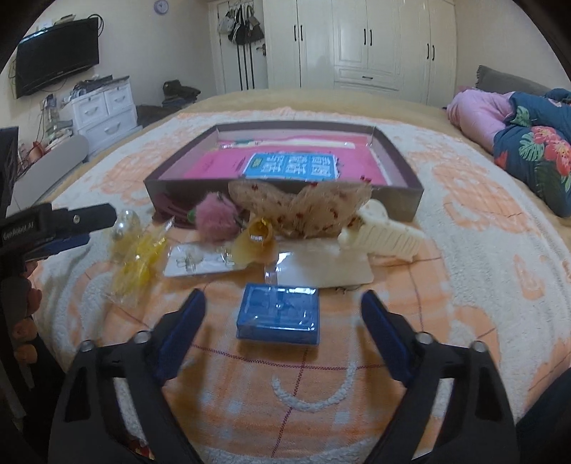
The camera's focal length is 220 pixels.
Determine the vector, in centimetres, from the camera's origin to the pink pompom, with components along x right, y forward, z up.
[-5.0, 15.6, 1.5]
Assuming the axes x right, y forward, z up, what is the location of the dotted fabric bow in centimetres relative to the camera?
[1.0, 13.4, 1.7]
